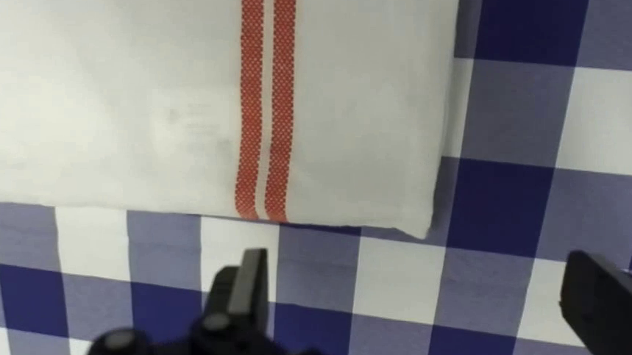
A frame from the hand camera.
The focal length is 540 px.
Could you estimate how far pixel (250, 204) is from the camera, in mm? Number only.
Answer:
257
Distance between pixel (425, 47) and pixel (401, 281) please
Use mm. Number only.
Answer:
113
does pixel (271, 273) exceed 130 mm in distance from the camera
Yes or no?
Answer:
yes
